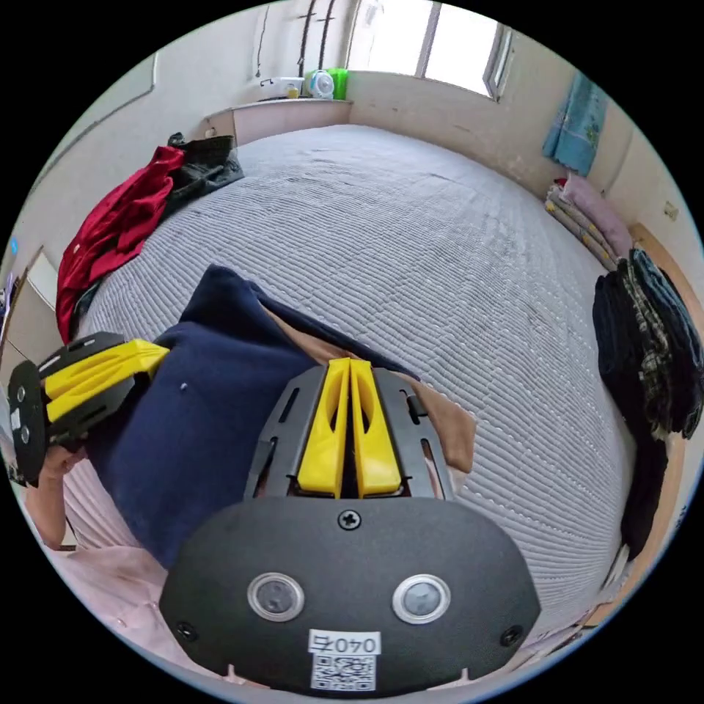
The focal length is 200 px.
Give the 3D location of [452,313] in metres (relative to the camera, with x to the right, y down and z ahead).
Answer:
(0.116, -0.053, 0.216)

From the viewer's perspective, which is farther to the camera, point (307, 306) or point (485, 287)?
point (485, 287)

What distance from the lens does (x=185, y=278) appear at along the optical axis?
0.21 m

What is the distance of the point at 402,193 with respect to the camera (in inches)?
14.18

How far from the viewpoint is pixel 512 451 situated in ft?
0.50

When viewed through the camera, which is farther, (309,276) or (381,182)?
(381,182)

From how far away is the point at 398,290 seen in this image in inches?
8.79

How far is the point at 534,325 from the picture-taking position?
23.5cm

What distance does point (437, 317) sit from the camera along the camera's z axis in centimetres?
21.1

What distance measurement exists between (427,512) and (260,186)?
0.57 m

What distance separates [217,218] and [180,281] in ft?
0.55

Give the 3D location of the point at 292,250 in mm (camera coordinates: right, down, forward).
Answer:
(-76, -142, 239)

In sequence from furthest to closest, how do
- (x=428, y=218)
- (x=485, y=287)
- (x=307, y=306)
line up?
(x=428, y=218), (x=485, y=287), (x=307, y=306)

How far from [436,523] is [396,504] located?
13 mm

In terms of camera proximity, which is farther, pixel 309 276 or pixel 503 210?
pixel 503 210

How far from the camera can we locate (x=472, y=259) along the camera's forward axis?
0.907ft

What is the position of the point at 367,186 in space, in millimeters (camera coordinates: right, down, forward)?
(35, -378, 356)

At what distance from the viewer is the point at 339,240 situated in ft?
0.83

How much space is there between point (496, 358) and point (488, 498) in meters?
0.14

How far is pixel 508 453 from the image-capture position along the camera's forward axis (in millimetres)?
150

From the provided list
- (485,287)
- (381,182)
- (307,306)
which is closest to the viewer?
(307,306)

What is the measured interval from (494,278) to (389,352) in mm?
240

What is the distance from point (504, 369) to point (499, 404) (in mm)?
45
